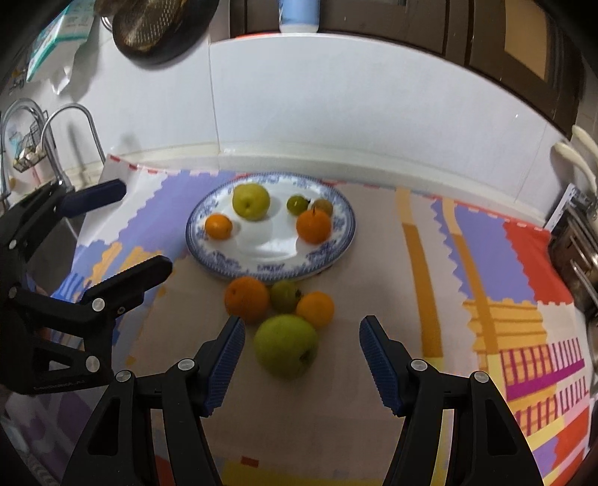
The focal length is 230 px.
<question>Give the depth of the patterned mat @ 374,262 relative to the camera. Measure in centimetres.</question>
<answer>25.7 centimetres</answer>
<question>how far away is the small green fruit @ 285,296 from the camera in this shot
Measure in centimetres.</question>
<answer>19.9 centimetres</answer>
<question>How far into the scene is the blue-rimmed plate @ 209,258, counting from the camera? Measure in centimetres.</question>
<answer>23.9 centimetres</answer>
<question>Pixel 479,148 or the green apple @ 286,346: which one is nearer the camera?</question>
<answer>The green apple @ 286,346</answer>
